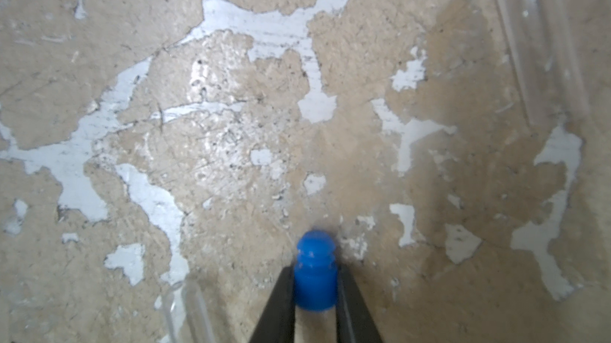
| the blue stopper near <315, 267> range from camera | 8 cm |
